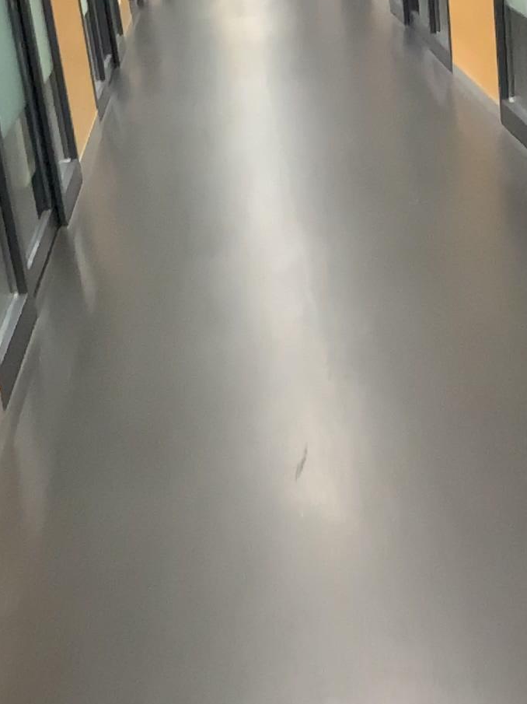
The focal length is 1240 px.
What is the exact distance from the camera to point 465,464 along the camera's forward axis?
2.75m

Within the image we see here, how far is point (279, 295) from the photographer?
3.78 meters

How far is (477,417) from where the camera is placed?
2947mm

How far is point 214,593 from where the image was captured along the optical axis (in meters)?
2.42

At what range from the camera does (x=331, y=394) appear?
3141 millimetres

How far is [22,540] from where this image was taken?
266 centimetres

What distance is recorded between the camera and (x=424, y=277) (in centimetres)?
378

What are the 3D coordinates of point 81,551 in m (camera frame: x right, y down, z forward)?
(-0.38, 0.41, 2.60)

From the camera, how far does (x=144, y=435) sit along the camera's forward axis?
3047 mm

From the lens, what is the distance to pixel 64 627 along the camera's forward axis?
237 centimetres
